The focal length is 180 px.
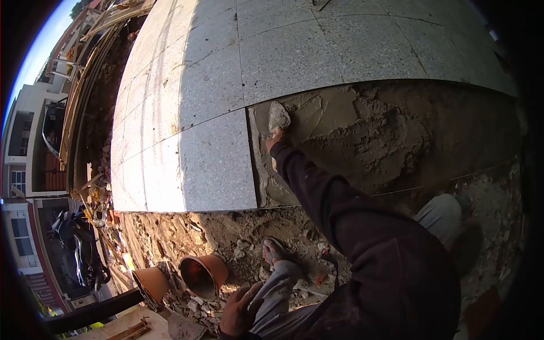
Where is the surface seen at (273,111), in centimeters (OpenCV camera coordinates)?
(1.8, -23.2, 61.7)

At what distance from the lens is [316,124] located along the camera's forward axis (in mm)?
569

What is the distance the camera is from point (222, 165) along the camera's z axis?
0.694 metres

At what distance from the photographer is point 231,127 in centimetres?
68.0

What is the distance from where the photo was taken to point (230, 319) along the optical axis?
0.255 meters

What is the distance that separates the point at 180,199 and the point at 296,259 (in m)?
0.623

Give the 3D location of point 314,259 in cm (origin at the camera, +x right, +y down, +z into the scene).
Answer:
(19.9, 36.3, 66.9)

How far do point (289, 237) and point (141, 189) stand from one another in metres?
0.978

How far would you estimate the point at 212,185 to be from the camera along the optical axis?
2.343ft

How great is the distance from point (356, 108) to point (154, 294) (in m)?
1.552

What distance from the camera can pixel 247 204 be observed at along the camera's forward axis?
65.6cm

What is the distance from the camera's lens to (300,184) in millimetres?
388

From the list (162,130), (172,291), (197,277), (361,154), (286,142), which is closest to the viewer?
(286,142)

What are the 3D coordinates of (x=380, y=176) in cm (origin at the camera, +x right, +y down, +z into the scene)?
(37.8, 0.6, 50.0)

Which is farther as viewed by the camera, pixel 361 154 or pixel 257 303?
pixel 361 154

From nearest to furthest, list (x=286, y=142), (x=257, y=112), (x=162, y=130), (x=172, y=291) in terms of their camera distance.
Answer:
(x=286, y=142)
(x=257, y=112)
(x=162, y=130)
(x=172, y=291)

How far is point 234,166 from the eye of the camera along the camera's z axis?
26.53 inches

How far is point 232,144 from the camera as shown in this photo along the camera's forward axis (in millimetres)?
677

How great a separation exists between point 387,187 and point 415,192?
151 mm

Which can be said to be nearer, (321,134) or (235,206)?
(321,134)

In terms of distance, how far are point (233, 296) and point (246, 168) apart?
453 millimetres

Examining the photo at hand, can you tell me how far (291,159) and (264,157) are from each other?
0.226 meters
